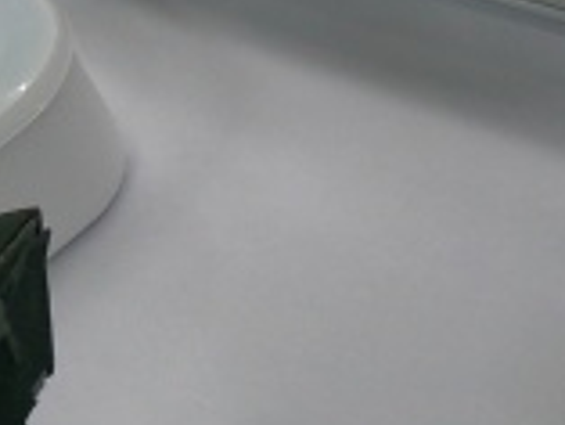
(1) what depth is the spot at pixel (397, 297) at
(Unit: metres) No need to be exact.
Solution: Close to 0.21 meters.
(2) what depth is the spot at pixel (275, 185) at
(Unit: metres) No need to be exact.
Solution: Close to 0.24 meters.
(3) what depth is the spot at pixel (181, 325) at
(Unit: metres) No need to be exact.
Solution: Close to 0.22 meters.
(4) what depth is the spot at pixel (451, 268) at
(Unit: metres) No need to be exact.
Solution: Close to 0.21 meters.
